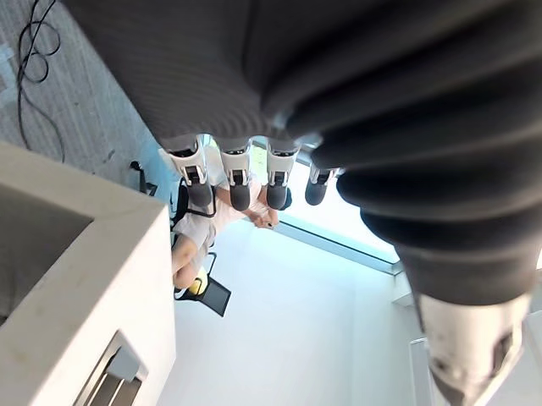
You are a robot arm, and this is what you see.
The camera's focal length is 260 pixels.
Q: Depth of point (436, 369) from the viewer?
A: around 11.3 cm
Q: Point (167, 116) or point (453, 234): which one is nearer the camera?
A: point (453, 234)
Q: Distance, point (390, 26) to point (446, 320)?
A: around 8.3 cm
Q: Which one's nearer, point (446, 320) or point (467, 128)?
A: point (467, 128)
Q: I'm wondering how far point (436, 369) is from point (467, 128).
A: around 11.1 cm
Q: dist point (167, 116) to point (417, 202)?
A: around 7.9 cm
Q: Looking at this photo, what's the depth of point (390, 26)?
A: around 4.8 cm
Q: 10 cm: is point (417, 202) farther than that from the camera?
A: no
